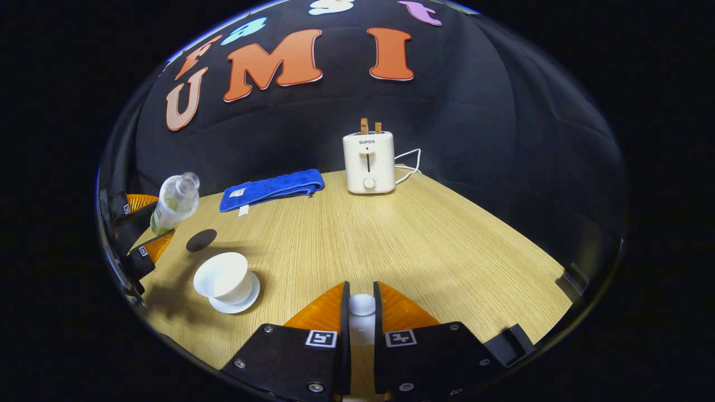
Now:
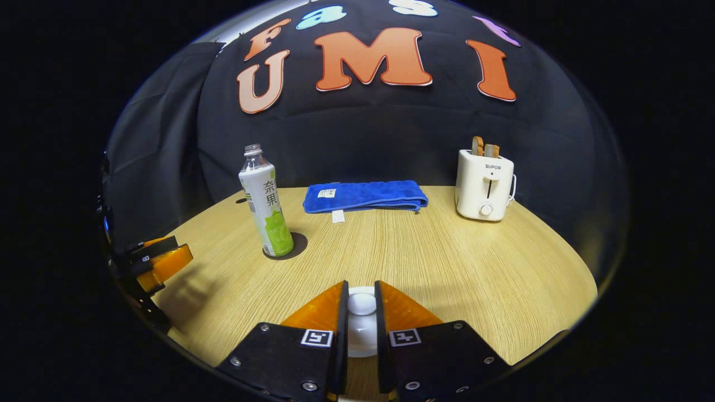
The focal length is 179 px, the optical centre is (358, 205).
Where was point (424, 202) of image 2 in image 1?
[319, 186]
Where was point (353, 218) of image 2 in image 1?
[255, 209]
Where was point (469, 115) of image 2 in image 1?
[361, 100]
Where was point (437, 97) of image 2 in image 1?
[328, 90]
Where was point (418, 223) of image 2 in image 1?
[307, 205]
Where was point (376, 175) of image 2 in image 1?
[280, 170]
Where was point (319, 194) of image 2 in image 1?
[231, 194]
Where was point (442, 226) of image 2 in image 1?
[329, 204]
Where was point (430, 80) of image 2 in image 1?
[320, 75]
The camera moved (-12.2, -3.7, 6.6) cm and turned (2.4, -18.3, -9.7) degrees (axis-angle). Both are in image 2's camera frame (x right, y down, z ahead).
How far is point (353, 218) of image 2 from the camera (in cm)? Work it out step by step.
Same point in image 1: (255, 209)
Lens distortion: too large to triangulate
Estimated depth ≈ 44.1 cm
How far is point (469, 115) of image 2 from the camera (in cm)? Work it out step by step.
Same point in image 1: (361, 100)
Lens distortion: too large to triangulate
Estimated depth ≈ 44.3 cm
